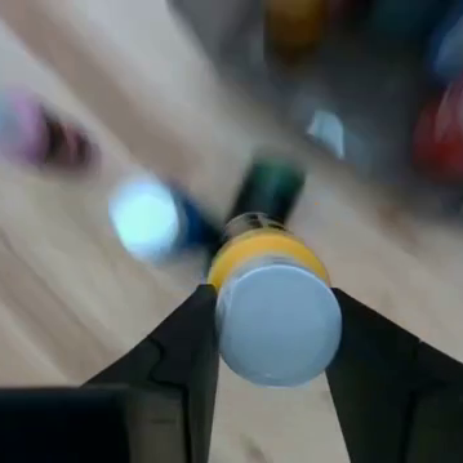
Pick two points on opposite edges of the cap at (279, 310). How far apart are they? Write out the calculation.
True size ≈ 2.6 cm
Opposite edges: (279, 261), (279, 386)
Size in pixels = 386 - 261 = 125 px
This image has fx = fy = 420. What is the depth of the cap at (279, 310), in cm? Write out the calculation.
Depth = focal length · true size / size in pixels = 420 · 2.6 / 125 = 8.7 cm
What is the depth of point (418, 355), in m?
0.07
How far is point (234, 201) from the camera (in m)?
0.24
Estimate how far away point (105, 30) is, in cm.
26.8
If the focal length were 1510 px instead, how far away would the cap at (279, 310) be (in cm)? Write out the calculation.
Depth = focal length · true size / size in pixels = 1510 · 2.6 / 125 = 31.4 cm
